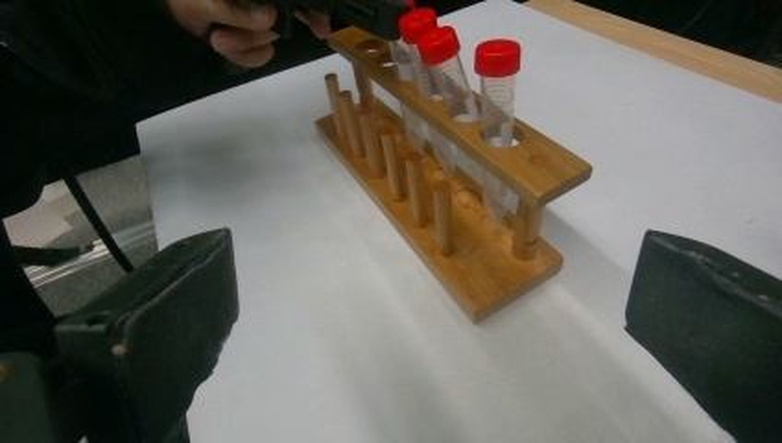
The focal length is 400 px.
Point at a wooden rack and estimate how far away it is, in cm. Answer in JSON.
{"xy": [489, 261], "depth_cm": 24.5}
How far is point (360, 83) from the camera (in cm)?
35.4
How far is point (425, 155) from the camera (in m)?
0.321
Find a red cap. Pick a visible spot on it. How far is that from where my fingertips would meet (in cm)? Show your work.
Where the fingertips would meet: pixel (422, 244), depth: about 11.2 cm
Red cap: pixel (498, 52), depth: about 18.1 cm
Ahead = object depth - fingertip depth = 18.1 - 11.2 = 6.9 cm
Right of the fingertips: about 4.0 cm
Down from the fingertips: about -8.3 cm
Total distance = sqrt(ahead^2 + right^2 + down^2) = sqrt(6.9^2 + 4.0^2 + (-8.3)^2) = 11.5 cm
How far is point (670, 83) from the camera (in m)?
0.374
